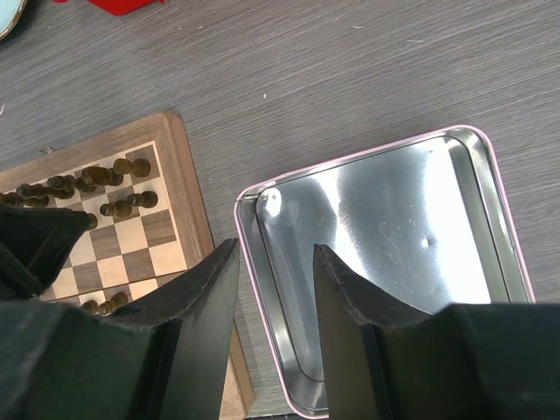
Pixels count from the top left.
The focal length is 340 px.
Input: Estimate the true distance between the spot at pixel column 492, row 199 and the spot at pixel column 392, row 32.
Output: 15.3 cm
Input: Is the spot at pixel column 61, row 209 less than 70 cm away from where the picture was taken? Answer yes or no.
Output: Yes
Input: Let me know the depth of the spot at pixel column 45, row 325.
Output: 3.3 cm
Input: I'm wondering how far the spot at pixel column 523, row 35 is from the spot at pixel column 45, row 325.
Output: 33.3 cm
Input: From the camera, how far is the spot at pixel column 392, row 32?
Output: 27.6 cm
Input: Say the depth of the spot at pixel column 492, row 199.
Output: 24.3 cm
